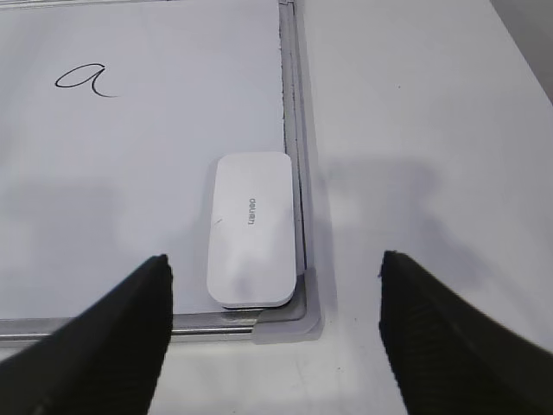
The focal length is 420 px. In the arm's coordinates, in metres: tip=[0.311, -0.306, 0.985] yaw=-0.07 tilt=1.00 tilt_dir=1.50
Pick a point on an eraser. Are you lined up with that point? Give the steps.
Eraser: at (251, 228)
Where the gripper would land if lowered vertically: (270, 385)
Error right in the picture ≈ -0.012 m
Error up in the picture ≈ 0.101 m
Picture right, in the arm's axes = (cos(yaw), sin(yaw)) = (cos(-0.07), sin(-0.07)) = (0.998, -0.070)
Picture up, in the arm's axes = (-sin(yaw), cos(yaw)) = (0.070, 0.998)
Move = error right × picture right + error up × picture up = -0.012 × (0.998, -0.070) + 0.101 × (0.070, 0.998) = (-0.005, 0.102) m
Target = tip + move = (0.311, -0.306) + (-0.005, 0.102) = (0.306, -0.204) m
Length of the move = √((-0.005)² + 0.102²) = 0.102 m
Lined up (within 0.02 m)? 0.102 ≥ 0.02, so no
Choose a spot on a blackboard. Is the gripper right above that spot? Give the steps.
Blackboard: at (130, 165)
Where the gripper would land if lowered vertically: (270, 385)
Error right in the picture ≈ -0.124 m
Error up in the picture ≈ 0.187 m
Picture right, in the arm's axes = (cos(yaw), sin(yaw)) = (cos(-0.07), sin(-0.07)) = (0.998, -0.070)
Picture up, in the arm's axes = (-sin(yaw), cos(yaw)) = (0.070, 0.998)
Move = error right × picture right + error up × picture up = -0.124 × (0.998, -0.070) + 0.187 × (0.070, 0.998) = (-0.111, 0.195) m
Target = tip + move = (0.311, -0.306) + (-0.111, 0.195) = (0.200, -0.111) m
Length of the move = √((-0.111)² + 0.195²) = 0.224 m
Lined up (within 0.02 m)? 0.224 ≥ 0.02, so no
